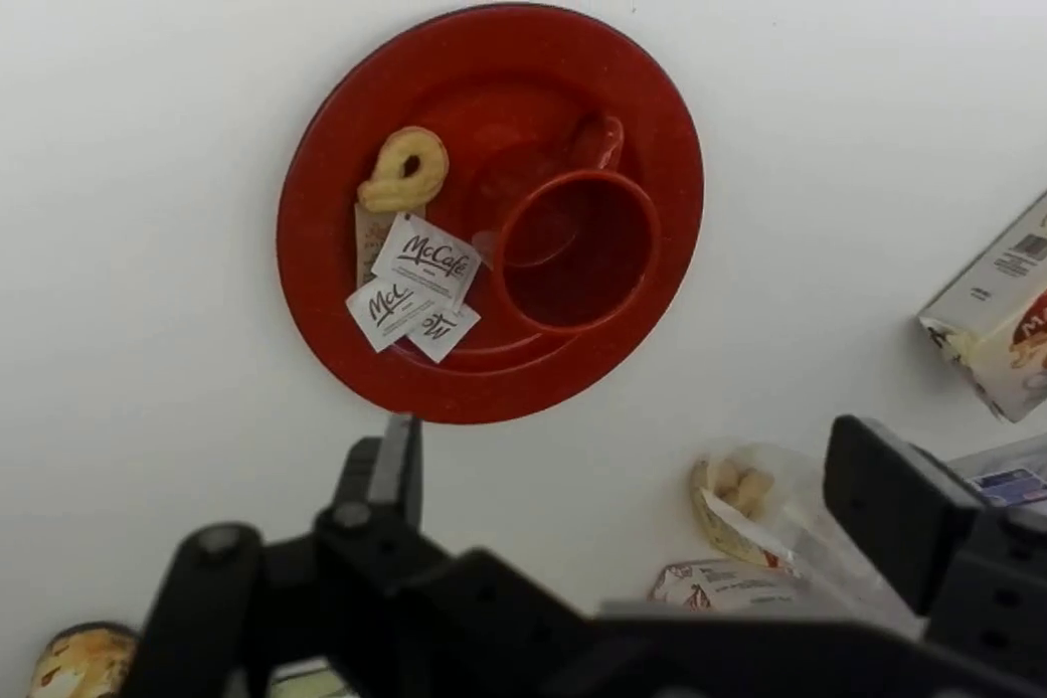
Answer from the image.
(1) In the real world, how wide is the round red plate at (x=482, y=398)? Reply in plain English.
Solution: The round red plate at (x=482, y=398): about 10.5 inches.
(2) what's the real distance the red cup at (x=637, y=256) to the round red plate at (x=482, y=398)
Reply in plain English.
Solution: I'd say 6.2 inches.
